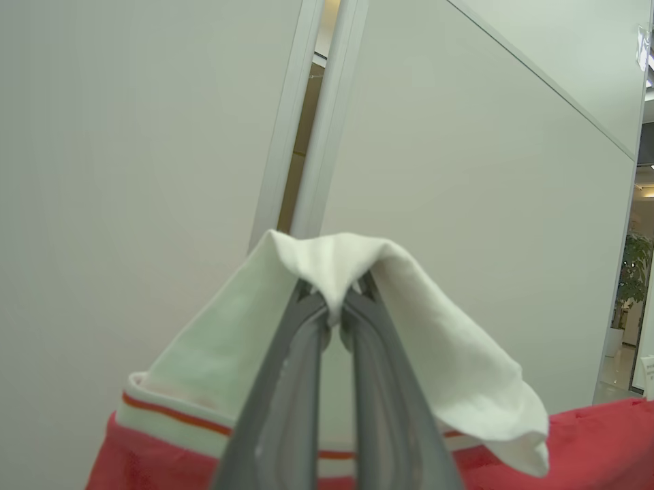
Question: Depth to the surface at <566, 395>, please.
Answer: 82.5 cm from the camera.

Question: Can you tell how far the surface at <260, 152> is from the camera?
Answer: About 40.6 cm.

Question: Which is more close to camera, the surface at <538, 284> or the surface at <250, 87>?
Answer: That would be the surface at <250, 87>.

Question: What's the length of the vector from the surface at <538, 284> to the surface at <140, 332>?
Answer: About 75.3 cm.

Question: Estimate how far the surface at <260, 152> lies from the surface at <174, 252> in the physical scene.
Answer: Looks like 15.6 cm.

